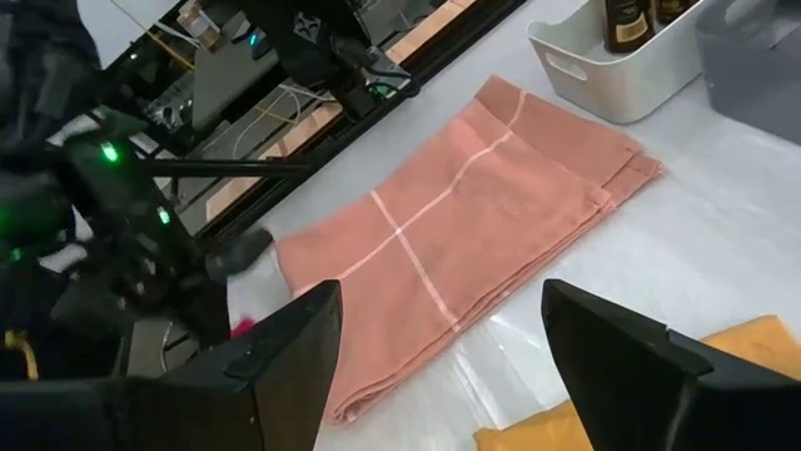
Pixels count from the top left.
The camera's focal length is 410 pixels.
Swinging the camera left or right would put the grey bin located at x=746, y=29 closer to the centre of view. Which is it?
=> right
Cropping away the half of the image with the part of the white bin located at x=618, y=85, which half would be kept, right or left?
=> left
